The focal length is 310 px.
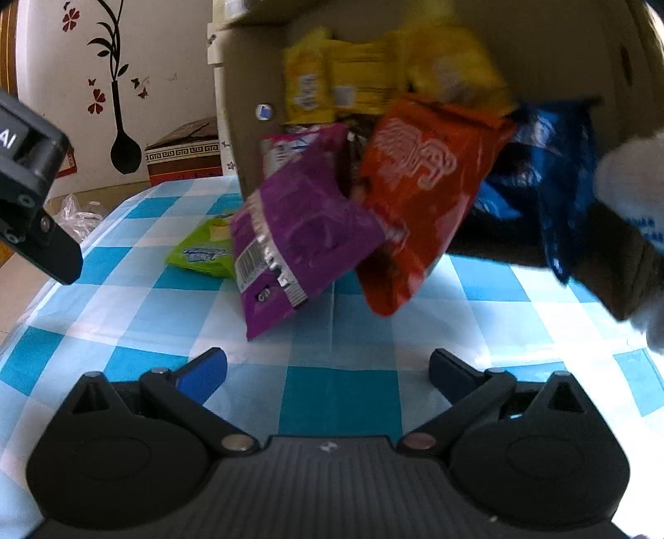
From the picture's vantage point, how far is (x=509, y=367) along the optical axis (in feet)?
0.477

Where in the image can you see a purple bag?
(299,241)

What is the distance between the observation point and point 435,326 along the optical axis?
0.172 metres

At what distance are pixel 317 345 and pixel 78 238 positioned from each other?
714mm

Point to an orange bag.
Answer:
[414, 199]

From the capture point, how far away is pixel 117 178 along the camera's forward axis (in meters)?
0.823

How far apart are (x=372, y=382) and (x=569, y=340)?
0.141m

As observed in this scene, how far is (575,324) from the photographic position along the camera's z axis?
0.169 m

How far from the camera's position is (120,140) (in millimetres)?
743

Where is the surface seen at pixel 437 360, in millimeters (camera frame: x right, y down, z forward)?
(47, 35, 126)

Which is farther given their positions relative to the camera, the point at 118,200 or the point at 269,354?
the point at 118,200

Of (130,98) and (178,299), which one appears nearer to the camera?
(178,299)

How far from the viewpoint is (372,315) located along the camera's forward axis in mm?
178

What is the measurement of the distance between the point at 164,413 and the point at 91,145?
43.75 inches

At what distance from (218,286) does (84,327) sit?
0.104m

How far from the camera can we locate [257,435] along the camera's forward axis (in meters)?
0.120

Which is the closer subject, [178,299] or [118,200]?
[178,299]

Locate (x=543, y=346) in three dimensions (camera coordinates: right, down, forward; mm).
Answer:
(134, 42, 155)

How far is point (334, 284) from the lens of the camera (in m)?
0.200
